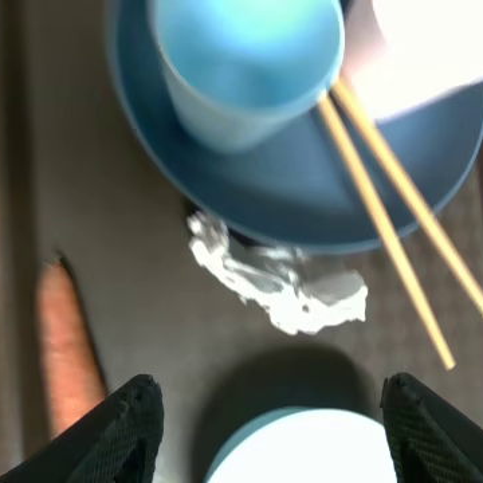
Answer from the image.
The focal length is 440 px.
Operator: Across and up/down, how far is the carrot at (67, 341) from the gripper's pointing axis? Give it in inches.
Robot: Left by 4in and down by 2in
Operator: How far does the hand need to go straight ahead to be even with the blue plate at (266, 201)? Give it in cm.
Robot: 16cm
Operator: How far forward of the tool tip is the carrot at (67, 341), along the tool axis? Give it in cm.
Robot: 9cm
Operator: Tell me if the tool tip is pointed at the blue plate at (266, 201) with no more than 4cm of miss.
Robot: Yes
